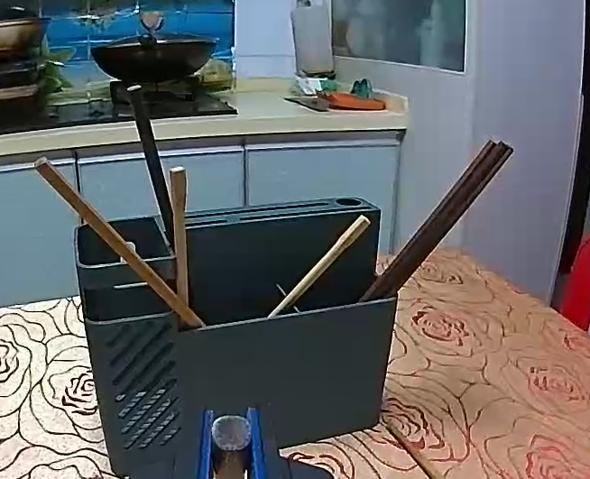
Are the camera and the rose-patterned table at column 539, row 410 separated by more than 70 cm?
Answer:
no
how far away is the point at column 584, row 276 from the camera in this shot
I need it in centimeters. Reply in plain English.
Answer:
Relative to the camera, the point at column 584, row 276 sits at a depth of 96.5 cm.
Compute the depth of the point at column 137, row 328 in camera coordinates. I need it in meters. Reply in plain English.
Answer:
The z-distance from the camera to the point at column 137, row 328 is 0.314 m.
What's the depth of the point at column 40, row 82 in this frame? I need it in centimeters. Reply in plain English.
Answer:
Along the camera's viewing axis, the point at column 40, row 82 is 122.6 cm out.
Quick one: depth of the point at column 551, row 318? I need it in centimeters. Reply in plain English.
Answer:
The range from the camera to the point at column 551, row 318 is 59.0 cm.
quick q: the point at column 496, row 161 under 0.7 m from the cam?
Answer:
yes
